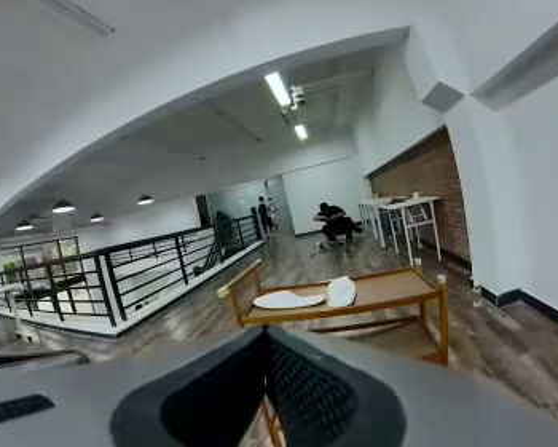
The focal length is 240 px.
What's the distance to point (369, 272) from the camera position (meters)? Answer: 2.865 meters
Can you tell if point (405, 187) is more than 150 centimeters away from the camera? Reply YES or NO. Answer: YES
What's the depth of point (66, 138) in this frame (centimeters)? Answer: 216.2 centimeters
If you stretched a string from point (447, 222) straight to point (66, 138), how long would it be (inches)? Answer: 179.0 inches
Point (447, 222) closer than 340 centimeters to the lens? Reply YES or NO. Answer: YES
